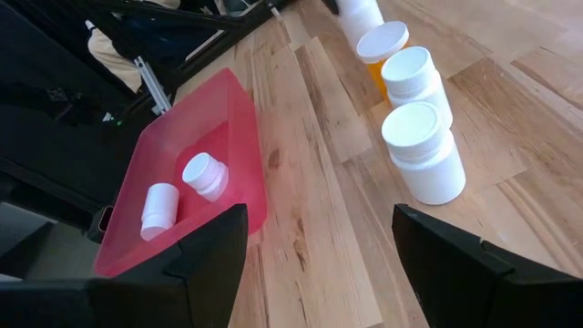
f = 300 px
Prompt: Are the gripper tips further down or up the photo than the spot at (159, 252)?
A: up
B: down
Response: A

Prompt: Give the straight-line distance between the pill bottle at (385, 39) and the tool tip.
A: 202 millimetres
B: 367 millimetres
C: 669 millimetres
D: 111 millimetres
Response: A

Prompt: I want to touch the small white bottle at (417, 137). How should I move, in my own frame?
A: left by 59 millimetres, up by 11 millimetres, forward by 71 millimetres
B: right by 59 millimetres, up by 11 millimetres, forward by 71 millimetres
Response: B

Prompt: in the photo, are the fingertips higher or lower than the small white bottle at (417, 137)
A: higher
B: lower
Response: B

